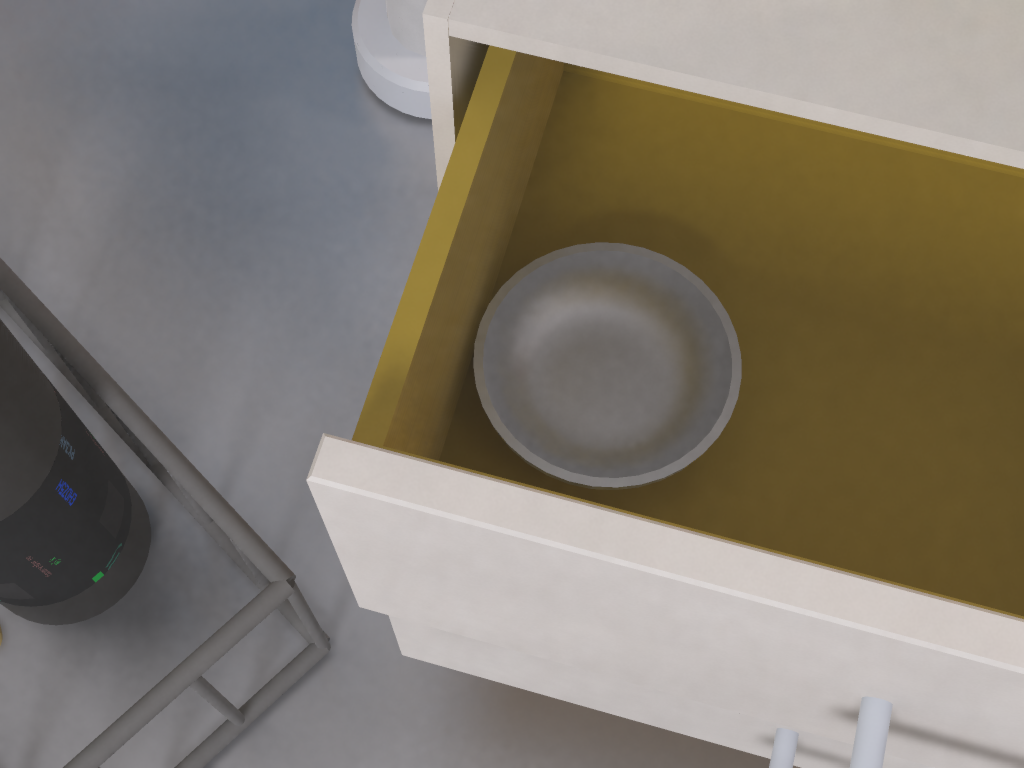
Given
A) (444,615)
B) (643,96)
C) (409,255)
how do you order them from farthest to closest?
(409,255) > (643,96) > (444,615)

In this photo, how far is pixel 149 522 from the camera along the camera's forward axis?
71.0 centimetres

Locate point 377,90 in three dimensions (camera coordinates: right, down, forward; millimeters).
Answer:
(-81, -176, 806)

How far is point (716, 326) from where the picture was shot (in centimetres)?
43.3

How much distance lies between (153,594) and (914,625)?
491 mm

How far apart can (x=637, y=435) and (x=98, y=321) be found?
16.81 inches

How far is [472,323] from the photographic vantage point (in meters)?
0.43

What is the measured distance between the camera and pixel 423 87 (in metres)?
0.78

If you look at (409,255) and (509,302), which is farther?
(409,255)

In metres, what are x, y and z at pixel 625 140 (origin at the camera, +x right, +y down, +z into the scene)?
(0.041, -0.088, 0.483)

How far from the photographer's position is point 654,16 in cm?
34.6

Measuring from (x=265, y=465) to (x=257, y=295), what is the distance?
103 millimetres

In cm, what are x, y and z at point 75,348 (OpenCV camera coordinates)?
(-19.7, -1.6, 60.6)

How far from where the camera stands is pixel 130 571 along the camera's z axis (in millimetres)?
685

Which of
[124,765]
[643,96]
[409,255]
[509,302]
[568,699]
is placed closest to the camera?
[509,302]

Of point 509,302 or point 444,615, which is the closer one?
point 444,615

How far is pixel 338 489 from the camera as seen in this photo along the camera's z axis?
30.6 cm

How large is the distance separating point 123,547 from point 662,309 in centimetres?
34.3

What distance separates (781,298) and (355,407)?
0.33 meters

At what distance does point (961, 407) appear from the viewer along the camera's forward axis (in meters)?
0.44

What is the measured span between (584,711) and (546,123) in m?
0.32

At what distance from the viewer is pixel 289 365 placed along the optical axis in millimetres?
747

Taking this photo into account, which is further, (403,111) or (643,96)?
(403,111)
